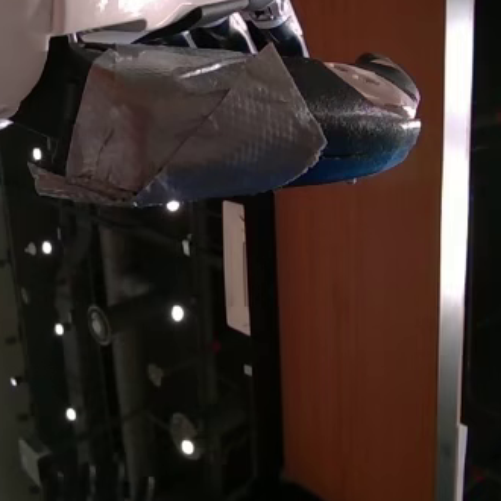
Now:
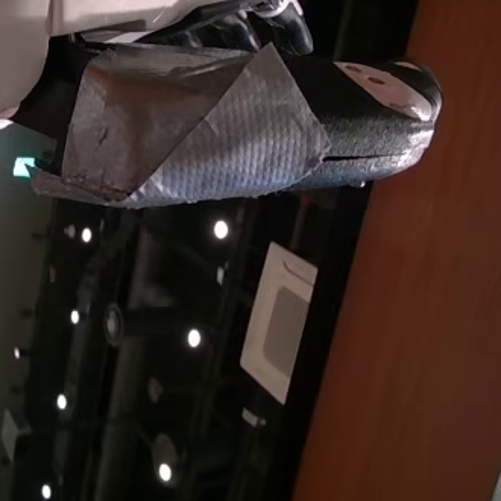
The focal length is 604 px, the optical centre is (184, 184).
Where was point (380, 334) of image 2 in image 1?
[314, 244]
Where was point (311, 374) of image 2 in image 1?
[266, 300]
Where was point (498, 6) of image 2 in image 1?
out of view
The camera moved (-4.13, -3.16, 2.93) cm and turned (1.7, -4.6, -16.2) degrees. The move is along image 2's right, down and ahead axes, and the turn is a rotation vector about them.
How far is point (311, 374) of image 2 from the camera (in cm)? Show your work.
In image 1: (266, 300)
Lens distortion: small
Without the rotation = (266, 300) rotated by (-1.7, 4.6, 16.2) degrees = (277, 346)
Disparity in x = 277 - 311 = -34 px
Pixels from centre = 277 - 184 = 93 px
Depth = (focal length · move right - pixels from centre · move ahead) / disparity = (604 · (-4.13) - 93 · 2.93) / (-34) = (-2494.52 - 272.49) / (-34) = -2767.01 / (-34) = 81.4 cm
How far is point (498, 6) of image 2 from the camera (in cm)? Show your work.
In image 1: out of view, so can't triangulate
Depth ≈ 63.1 cm
